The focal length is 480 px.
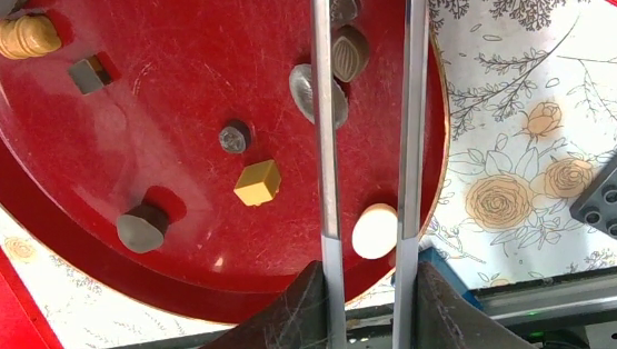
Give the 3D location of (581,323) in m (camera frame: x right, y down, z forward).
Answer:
(0.181, 0.099, 0.290)

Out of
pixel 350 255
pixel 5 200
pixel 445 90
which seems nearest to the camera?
pixel 445 90

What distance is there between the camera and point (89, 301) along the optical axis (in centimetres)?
42.2

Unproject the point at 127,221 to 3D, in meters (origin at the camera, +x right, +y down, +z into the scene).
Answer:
(-0.116, 0.031, 0.328)

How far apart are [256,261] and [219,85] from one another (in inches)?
5.06

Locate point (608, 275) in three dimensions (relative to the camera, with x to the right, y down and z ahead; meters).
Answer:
(0.196, 0.065, 0.286)

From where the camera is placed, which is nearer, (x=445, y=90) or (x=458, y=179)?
(x=445, y=90)

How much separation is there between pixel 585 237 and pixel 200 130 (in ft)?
0.791

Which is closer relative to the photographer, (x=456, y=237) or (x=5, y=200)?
(x=456, y=237)

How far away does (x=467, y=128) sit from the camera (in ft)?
0.848

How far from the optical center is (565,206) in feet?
0.865

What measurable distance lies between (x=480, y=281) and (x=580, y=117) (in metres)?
0.126

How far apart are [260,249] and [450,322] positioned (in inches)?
10.14

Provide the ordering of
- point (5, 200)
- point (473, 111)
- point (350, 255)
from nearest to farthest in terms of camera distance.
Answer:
point (473, 111)
point (350, 255)
point (5, 200)

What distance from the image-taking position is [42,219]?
1.173ft

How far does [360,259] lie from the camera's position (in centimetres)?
31.5

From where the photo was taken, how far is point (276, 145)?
0.292m

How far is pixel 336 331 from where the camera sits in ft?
0.428

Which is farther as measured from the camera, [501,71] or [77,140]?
[77,140]

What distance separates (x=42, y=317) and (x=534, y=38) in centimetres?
45.3

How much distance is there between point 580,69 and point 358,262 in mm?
176

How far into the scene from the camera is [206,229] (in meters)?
0.341

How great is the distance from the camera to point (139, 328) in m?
0.425
